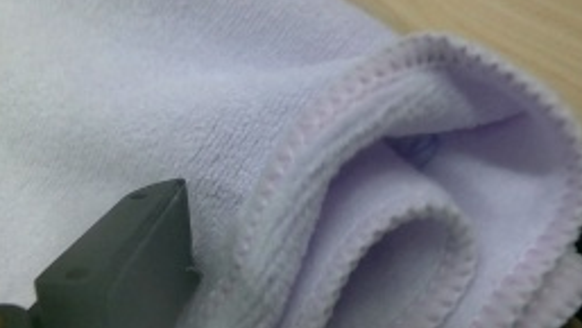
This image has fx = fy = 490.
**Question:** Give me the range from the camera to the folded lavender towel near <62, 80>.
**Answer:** About 6.5 in.

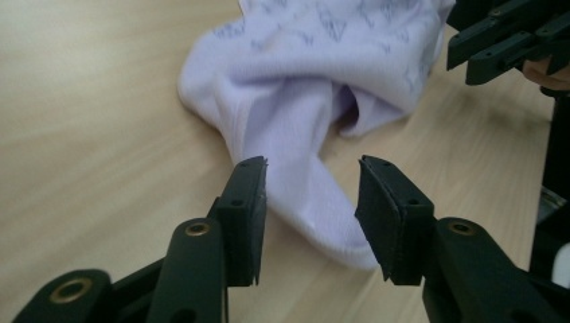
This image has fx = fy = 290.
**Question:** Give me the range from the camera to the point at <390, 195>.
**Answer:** About 3.0 in.

